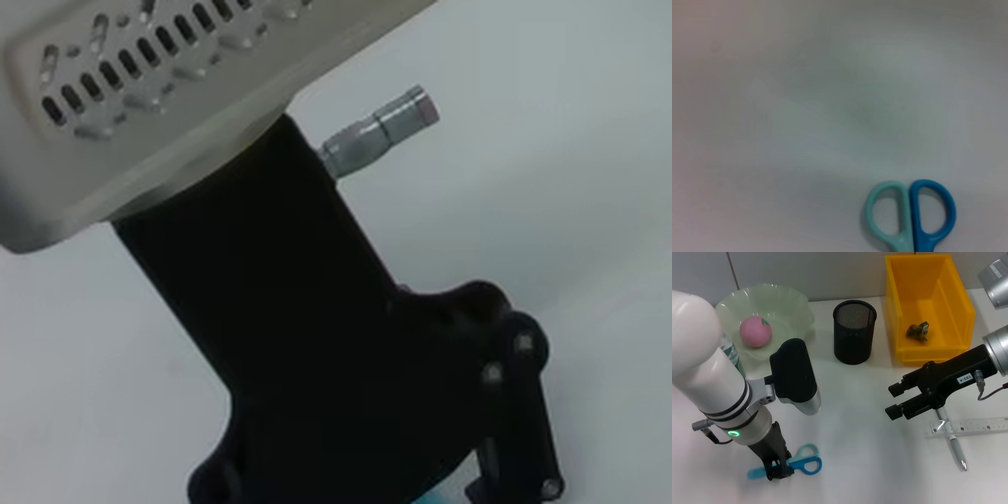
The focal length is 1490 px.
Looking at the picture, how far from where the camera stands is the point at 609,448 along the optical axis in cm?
40.2

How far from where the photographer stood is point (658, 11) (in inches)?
21.06

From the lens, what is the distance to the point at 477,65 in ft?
1.852

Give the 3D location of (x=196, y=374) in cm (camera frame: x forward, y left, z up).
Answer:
(51.0, 4.6, -4.1)

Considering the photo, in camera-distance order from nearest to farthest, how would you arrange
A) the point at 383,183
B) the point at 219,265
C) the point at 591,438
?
the point at 219,265
the point at 591,438
the point at 383,183

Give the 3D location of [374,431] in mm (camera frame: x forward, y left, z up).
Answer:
(321, -8, -38)

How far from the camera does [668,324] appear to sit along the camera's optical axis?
42.3 centimetres

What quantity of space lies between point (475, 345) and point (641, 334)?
116mm

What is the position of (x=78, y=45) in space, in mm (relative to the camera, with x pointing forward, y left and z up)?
(242, 40, 33)

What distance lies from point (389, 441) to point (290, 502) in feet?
0.081

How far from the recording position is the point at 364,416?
1.046 ft

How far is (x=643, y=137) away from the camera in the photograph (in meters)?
0.488

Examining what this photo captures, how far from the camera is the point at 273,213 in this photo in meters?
0.294

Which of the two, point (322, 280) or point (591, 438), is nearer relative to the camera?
point (322, 280)

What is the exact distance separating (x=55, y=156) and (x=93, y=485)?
263mm

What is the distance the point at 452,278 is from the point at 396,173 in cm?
6.9

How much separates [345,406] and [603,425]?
0.116m

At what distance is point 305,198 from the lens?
29.8cm

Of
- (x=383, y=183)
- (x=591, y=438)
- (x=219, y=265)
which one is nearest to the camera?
(x=219, y=265)

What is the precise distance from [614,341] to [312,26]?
0.204 meters

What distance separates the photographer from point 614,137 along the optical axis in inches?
19.52

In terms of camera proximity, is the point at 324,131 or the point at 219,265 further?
the point at 324,131
